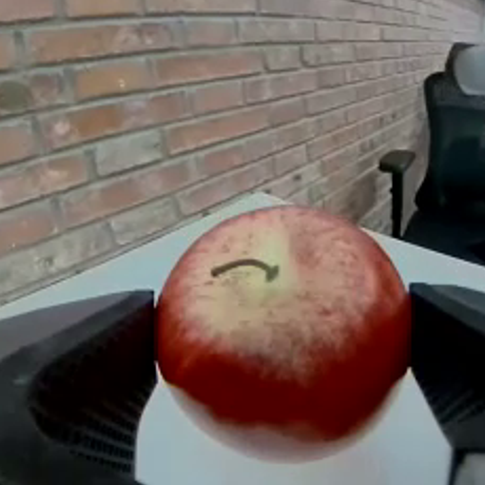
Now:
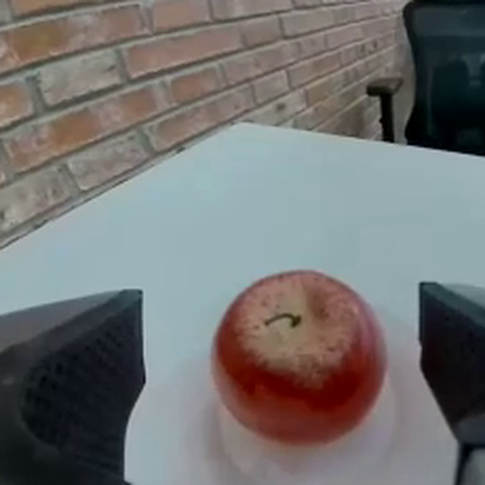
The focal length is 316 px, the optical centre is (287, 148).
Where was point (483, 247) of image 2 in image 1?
hidden
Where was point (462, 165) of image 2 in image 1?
[439, 268]
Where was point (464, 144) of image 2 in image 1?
[472, 215]
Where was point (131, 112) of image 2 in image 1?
[168, 182]
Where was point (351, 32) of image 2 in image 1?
[371, 106]
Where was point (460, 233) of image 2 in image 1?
hidden
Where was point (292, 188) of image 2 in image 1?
hidden
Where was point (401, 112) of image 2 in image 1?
[412, 181]
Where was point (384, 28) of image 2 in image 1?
[404, 99]
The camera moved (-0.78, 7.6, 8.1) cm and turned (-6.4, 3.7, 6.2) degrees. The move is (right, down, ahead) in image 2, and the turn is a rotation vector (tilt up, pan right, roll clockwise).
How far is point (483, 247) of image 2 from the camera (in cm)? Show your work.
In image 1: hidden, so can't triangulate
Depth by eye ≈ 23.2 cm
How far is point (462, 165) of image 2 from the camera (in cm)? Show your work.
In image 1: (439, 268)
Lens distortion: too large to triangulate
Depth by eye ≈ 33.9 cm
